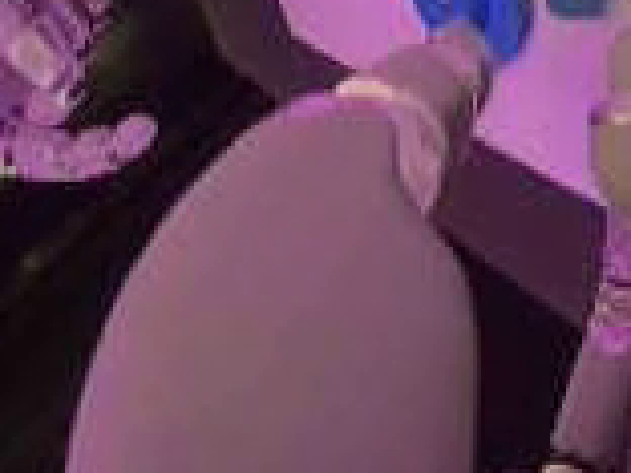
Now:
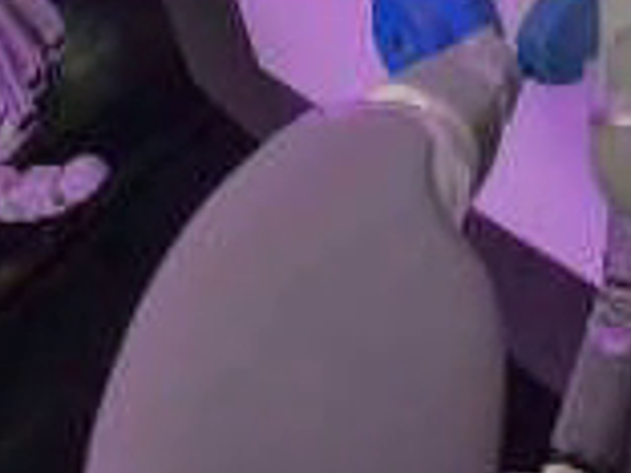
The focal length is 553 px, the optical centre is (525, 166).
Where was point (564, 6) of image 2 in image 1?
out of view
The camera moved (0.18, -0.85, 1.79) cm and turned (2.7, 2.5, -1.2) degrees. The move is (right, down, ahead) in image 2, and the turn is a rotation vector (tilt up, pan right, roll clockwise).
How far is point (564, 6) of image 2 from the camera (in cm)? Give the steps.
In image 1: out of view, so can't triangulate
Depth: about 13.6 cm
